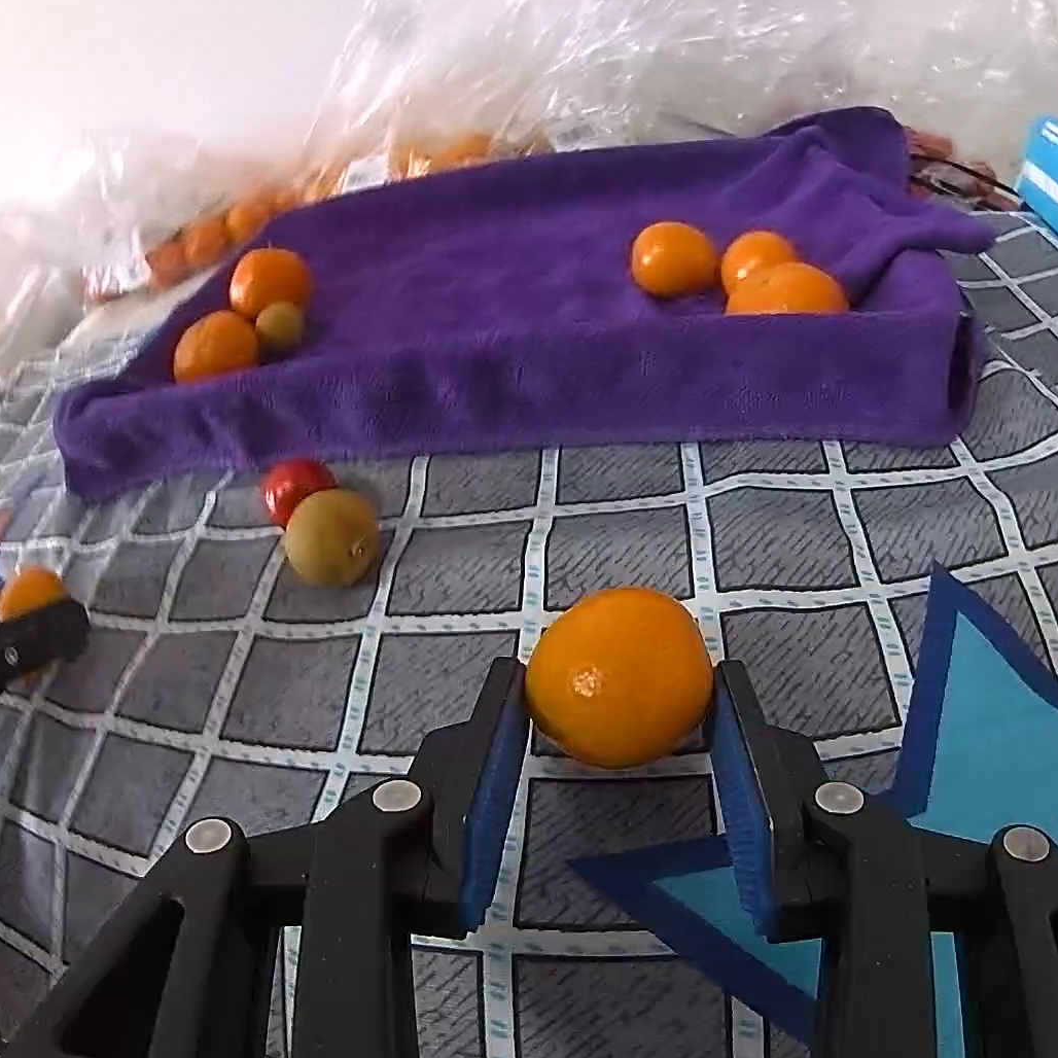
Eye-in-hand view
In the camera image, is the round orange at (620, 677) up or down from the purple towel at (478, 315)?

Down.

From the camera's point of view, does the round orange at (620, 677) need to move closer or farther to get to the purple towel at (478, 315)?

Farther.

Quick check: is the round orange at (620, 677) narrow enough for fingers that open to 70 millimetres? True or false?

True.

